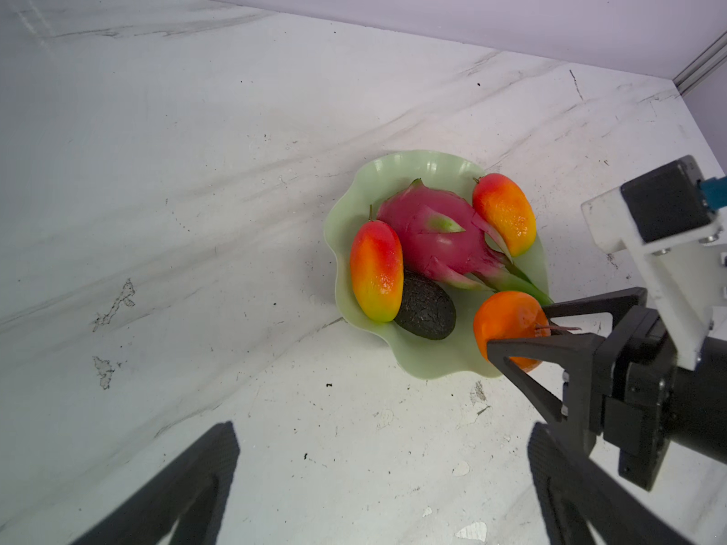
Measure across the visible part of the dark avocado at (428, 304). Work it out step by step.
Physical size ≈ 5.0 cm
Edges: (421, 337), (433, 282)
Apparent size = sqrt((433 - 421)^2 + (337 - 282)^2) = 56 px
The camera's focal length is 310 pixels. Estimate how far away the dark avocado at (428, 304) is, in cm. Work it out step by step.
Distance = focal length * physical size / apparent size = 310 * 5.0 / 56 = 27.7 cm
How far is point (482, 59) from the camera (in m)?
0.52
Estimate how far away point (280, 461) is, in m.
0.26
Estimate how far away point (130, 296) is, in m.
0.28
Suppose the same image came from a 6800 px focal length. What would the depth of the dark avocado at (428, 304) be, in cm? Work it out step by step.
Distance = focal length * physical size / apparent size = 6800 * 5.0 / 56 = 607.1 cm
